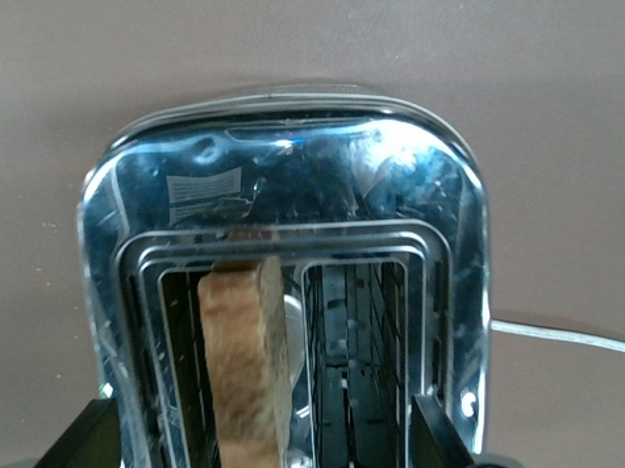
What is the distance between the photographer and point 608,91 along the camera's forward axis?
334 millimetres

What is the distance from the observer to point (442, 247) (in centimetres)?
17.8

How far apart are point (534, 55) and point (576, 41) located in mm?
27

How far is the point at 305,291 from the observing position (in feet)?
0.65

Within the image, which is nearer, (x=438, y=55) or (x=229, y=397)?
(x=229, y=397)

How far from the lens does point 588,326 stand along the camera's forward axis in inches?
15.22

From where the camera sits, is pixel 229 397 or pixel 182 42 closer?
pixel 229 397

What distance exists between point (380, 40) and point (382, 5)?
0.02m

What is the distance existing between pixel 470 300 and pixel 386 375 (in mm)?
75

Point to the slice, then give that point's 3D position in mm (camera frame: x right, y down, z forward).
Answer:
[248,391], at (-22, 53, 172)

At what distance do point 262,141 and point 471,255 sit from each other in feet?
0.27

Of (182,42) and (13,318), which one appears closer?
(182,42)

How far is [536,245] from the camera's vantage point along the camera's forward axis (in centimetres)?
36.7

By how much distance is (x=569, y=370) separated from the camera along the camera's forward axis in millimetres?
398

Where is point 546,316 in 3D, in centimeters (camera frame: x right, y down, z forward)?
(17.4, 6.1, 38.4)

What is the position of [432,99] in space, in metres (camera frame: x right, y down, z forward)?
(0.079, -0.089, 0.337)

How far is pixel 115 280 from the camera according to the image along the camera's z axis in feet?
0.60

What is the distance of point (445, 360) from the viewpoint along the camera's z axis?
0.19 m
